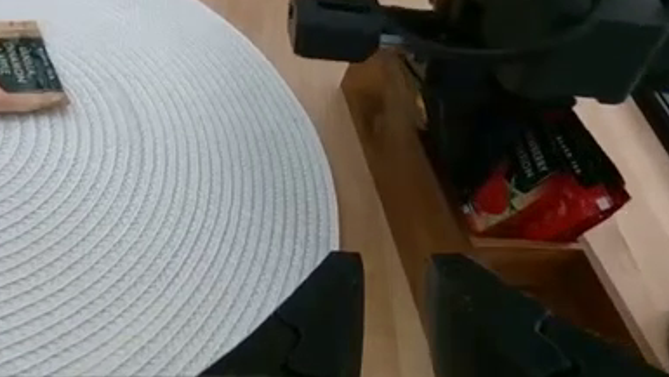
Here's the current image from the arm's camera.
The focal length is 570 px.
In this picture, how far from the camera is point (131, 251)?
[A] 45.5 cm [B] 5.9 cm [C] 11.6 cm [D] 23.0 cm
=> D
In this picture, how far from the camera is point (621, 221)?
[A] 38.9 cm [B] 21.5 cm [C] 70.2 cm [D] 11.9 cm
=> A
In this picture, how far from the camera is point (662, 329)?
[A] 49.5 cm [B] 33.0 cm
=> B
